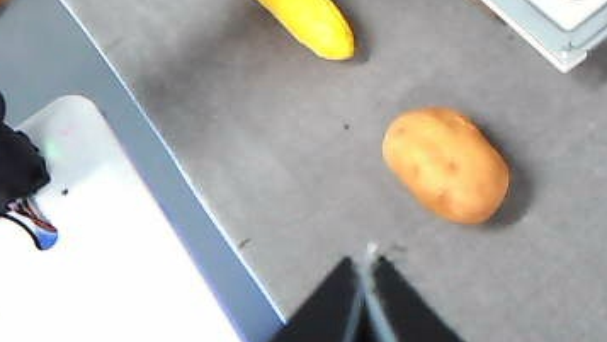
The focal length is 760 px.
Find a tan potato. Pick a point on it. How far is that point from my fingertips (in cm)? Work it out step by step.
Where the fingertips would meet: pixel (366, 274), depth ≈ 13.4 cm
Tan potato: pixel (439, 153), depth ≈ 48.6 cm
Forward = object depth − fingertip depth = 48.6 − 13.4 = 35.2 cm
Right of the fingertips ≈ 4.6 cm
Down from the fingertips ≈ -0.9 cm
Straight-line distance = √(forward² + right² + down²) = √(35.2² + 4.6² + (-0.9)²) = 35.5 cm
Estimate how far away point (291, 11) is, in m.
0.586
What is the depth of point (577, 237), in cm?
49.9
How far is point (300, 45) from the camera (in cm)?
60.9
